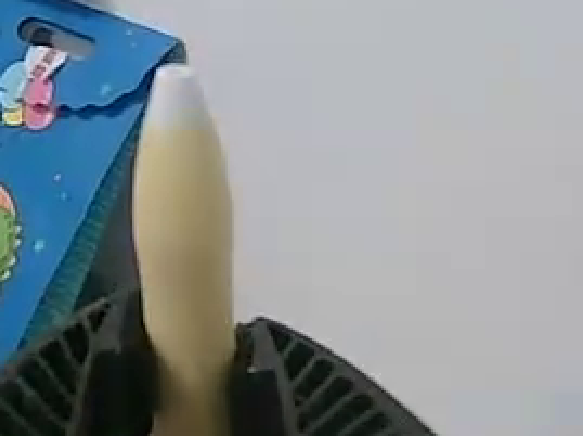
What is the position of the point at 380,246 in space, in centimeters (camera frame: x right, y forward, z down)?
(5.4, 59.4, 1.7)

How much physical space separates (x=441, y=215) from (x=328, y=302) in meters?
0.110

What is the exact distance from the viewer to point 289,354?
12.1 cm

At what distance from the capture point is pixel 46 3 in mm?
721

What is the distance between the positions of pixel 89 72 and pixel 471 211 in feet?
0.964

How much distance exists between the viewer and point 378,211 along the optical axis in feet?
1.926

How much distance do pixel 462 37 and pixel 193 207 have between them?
42.9 cm

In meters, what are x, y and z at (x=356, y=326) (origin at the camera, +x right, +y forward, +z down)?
(0.041, 0.625, 0.068)

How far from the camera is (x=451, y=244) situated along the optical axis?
0.563m

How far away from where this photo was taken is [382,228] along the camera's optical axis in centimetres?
58.9

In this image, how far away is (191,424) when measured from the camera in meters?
0.126

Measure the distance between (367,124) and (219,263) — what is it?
46.2 centimetres

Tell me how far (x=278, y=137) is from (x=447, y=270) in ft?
0.444

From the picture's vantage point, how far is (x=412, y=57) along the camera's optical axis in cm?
53.9

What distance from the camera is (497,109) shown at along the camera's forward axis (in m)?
0.518

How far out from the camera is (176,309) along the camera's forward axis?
118 mm

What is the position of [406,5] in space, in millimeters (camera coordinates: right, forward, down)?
(63, 532, -117)

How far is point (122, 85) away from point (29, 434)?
58.2 centimetres
